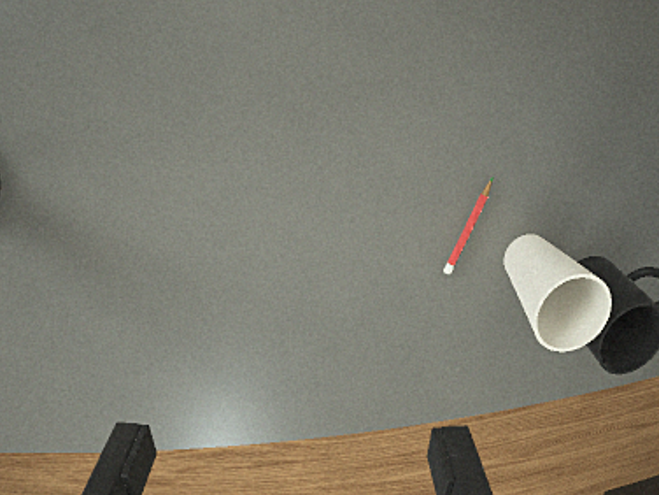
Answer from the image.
Input: What depth would a depth sensor at the camera report for the pencil at 468,229? Measure in cm. Reply in plain English.
Output: About 40.7 centimeters.
Input: Report the depth value at the cup at 566,304. Measure in cm. Reply in plain English.
Output: The depth is 37.6 centimeters.
Input: what is distance between the pencil at 468,229 and pixel 288,13
Measure in cm. Reply in plain English.
Output: Estimated: 24.0 centimeters.
Input: Estimate how far from the lens the mug at 635,325 is. Measure in cm. Reply in plain English.
Output: About 39.0 centimeters.
Input: Does pixel 70,444 lie beyond 23 centimeters of the camera?
Output: Yep
Input: Give me the depth of pixel 288,13. Measure in cm. Reply in plain English.
Output: 34.7 centimeters or so.
Input: Let me check the distance from the cup at 566,304 to the mug at 635,325. Measure in cm. Reply in plain English.
Output: About 9.5 centimeters, straight-line.
Input: At what distance from the camera does pixel 477,25 appear? Measure in cm. Reply in plain English.
Output: Somewhere near 34.6 centimeters.
